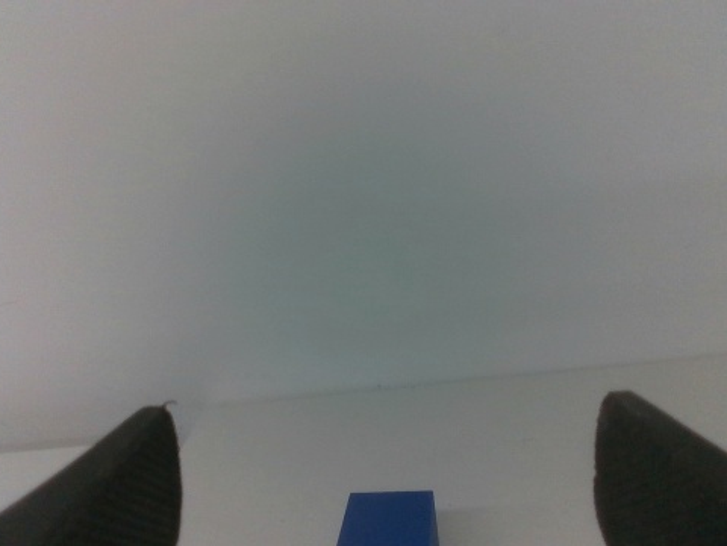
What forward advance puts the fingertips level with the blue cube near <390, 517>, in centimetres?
About 20.9 centimetres
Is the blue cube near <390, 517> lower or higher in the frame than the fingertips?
Lower
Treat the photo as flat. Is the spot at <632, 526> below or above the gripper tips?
Below
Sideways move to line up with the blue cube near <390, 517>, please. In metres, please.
0.011 metres right
